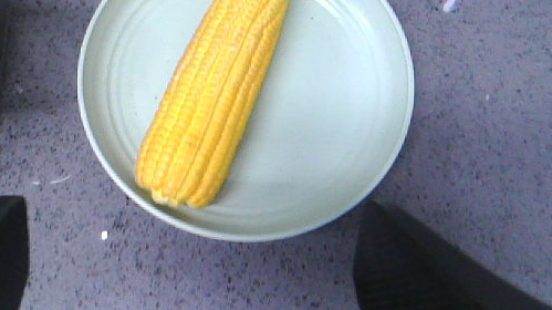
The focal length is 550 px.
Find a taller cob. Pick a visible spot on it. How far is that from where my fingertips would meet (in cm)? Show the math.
Where the fingertips would meet: pixel (199, 241), depth ~ 12.0 cm
Taller cob: pixel (187, 152), depth ~ 28.7 cm
Ahead = object depth - fingertip depth = 28.7 - 12.0 = 16.7 cm
Right of the fingertips ~ -0.6 cm
Down from the fingertips ~ -0.5 cm
Distance = sqrt(ahead**2 + right**2 + down**2) = sqrt(16.7**2 + (-0.6)**2 + (-0.5)**2) = 16.7 cm
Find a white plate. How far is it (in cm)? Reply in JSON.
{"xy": [329, 123], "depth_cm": 33.5}
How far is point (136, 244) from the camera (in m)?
0.326
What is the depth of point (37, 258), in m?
0.325
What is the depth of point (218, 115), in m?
0.292
